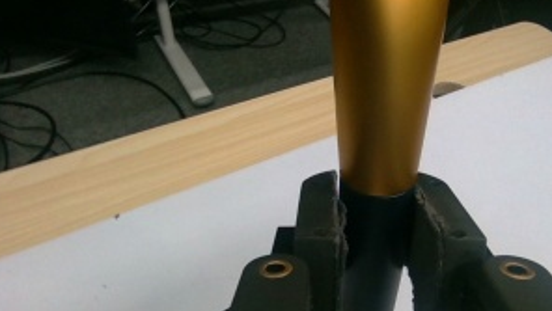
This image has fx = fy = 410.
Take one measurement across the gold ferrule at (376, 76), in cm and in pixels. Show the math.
Physical size ≈ 1.9 cm
Edge pixels: (334, 76), (433, 76)
Size in pixels = 433 - 334 = 99 px
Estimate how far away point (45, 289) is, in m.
0.236
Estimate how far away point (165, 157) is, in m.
0.337
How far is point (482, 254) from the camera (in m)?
0.077
